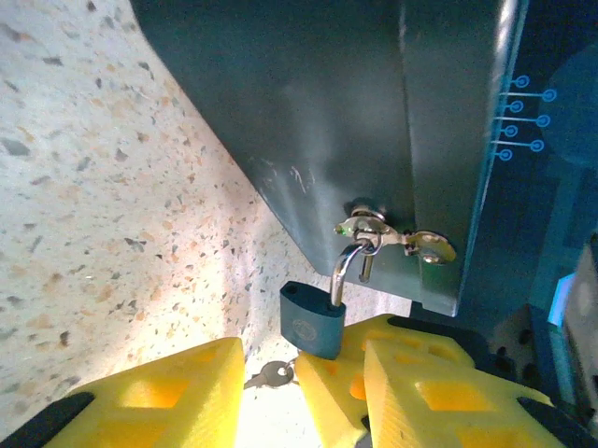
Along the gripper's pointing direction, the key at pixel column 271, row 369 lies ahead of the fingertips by 5.2 centimetres.
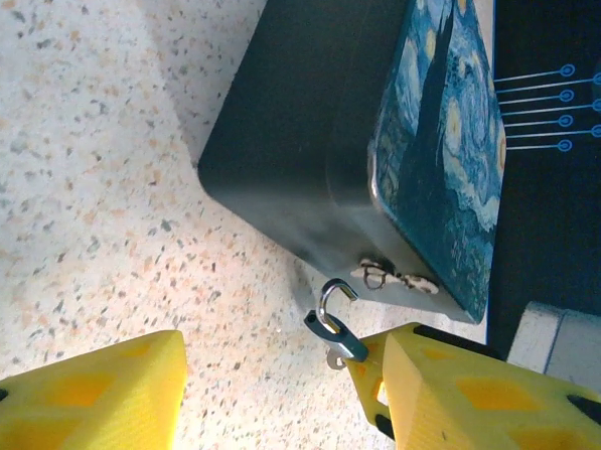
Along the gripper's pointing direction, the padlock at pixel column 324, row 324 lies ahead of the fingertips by 6.8 centimetres.
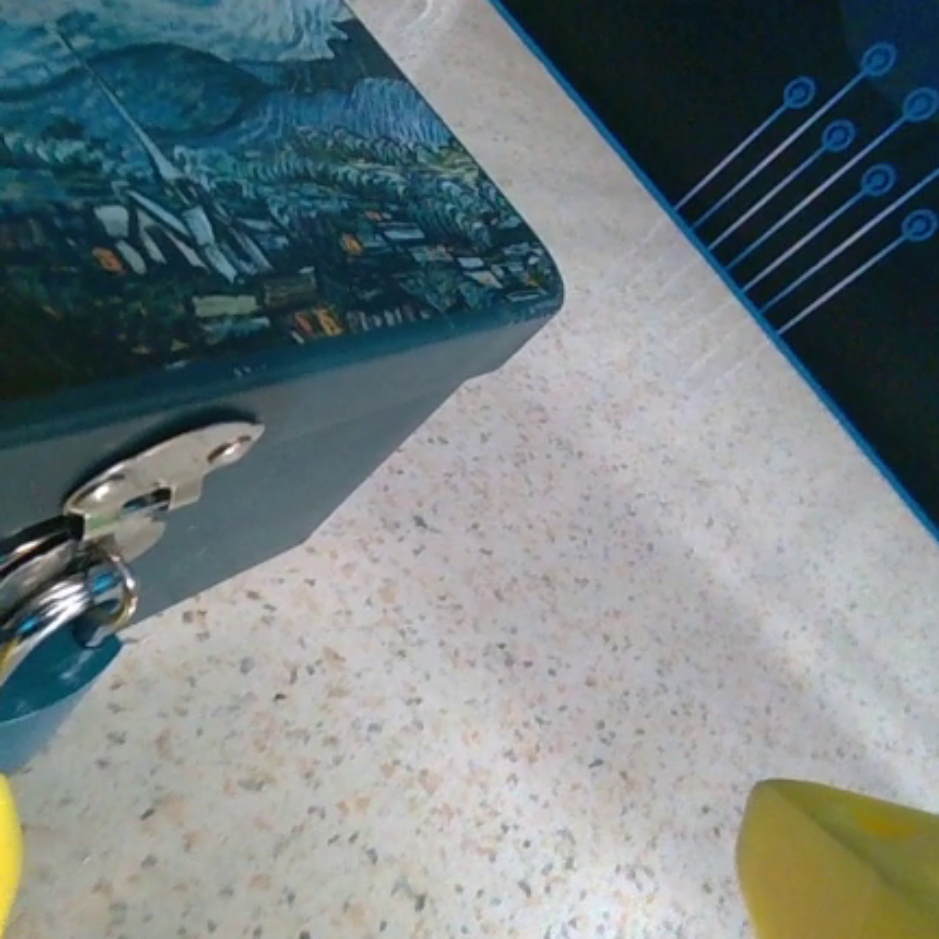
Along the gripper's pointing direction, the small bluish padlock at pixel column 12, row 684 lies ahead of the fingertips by 0.8 centimetres.
